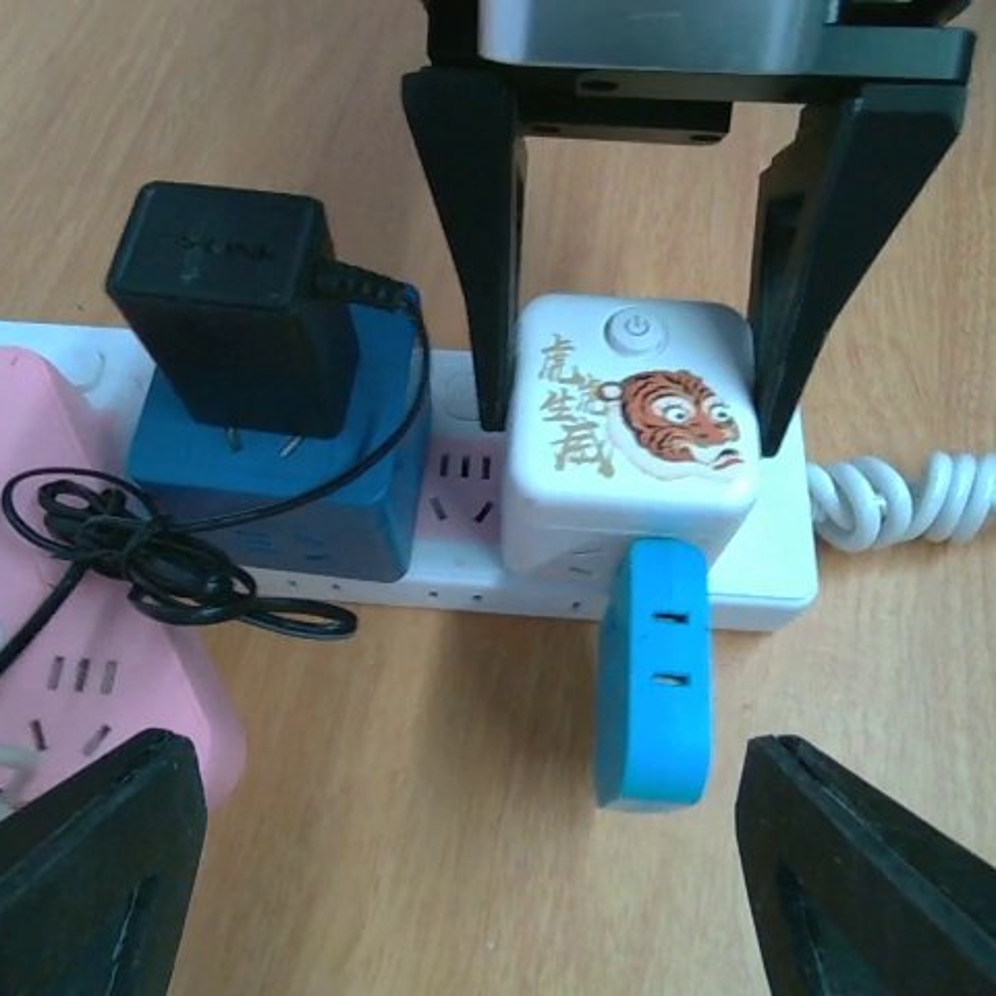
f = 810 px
### Going by the picture, should the black plug be shifted left or right to make it less off-centre?
Right.

### To move the black plug farther from the frame's centre, would a right or left pan of the camera help?
Right.

